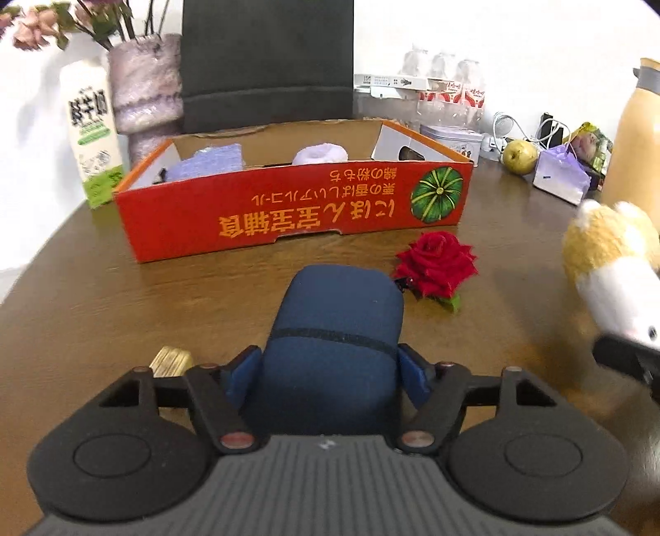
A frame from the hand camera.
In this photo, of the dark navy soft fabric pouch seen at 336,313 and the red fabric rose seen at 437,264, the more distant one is the red fabric rose.
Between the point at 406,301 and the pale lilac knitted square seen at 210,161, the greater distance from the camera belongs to the pale lilac knitted square seen at 210,161.
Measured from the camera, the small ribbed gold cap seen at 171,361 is 15.0cm away.
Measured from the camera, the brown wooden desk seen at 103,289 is 21.6cm away.
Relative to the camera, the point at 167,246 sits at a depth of 24.0cm.
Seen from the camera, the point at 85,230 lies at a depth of 30.8cm.
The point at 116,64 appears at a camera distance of 28.2cm.
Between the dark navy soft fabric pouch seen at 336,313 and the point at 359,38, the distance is 54.5cm.
